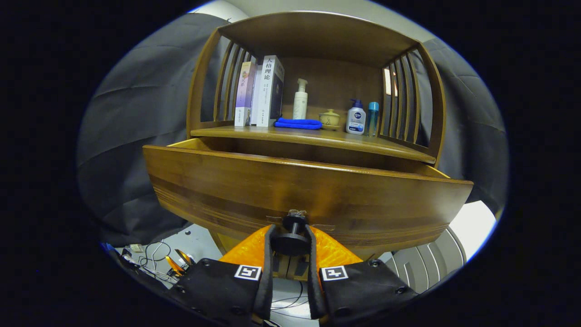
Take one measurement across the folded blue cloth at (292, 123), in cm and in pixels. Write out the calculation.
Physical size ≈ 12.9 cm
Edge pixels: (275, 122), (322, 125)
Apparent size = √((322 − 275)² + (125 − 122)²) = 47 px
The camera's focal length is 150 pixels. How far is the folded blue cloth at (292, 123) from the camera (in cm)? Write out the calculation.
Distance = focal length × physical size / apparent size = 150 × 12.9 / 47 = 41.2 cm
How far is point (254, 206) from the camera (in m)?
0.154
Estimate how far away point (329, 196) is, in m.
0.135
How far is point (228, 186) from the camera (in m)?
0.150
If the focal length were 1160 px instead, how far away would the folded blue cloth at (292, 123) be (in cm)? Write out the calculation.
Distance = focal length × physical size / apparent size = 1160 × 12.9 / 47 = 318.4 cm
